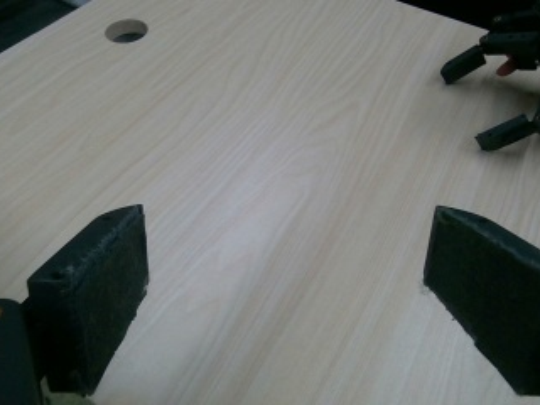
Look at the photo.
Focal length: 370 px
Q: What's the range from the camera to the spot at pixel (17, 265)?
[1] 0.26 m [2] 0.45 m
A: 1
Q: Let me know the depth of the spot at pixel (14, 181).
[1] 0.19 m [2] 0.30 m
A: 2
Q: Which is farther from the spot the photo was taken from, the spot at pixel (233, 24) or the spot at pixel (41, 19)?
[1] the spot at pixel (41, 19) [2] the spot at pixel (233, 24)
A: 1
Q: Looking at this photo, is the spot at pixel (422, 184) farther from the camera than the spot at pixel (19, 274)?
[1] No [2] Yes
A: 2
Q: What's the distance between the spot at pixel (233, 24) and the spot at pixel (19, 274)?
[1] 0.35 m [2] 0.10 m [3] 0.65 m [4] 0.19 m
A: 1
